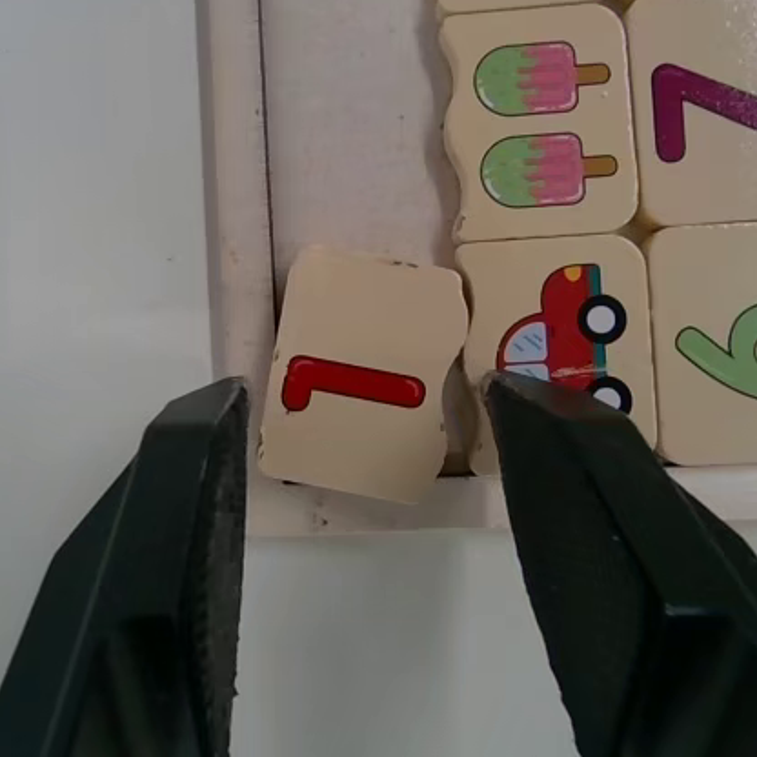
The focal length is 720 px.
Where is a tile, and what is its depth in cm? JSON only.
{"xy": [372, 328], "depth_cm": 10.8}
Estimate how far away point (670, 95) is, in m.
0.107
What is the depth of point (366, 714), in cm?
11.0
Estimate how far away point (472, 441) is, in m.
0.109
